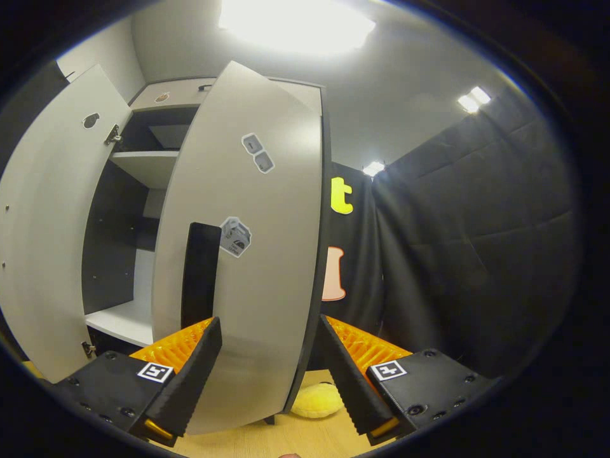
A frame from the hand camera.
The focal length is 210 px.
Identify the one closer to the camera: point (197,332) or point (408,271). Point (197,332)
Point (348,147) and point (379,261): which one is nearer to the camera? Point (379,261)
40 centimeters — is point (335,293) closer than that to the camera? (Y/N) N
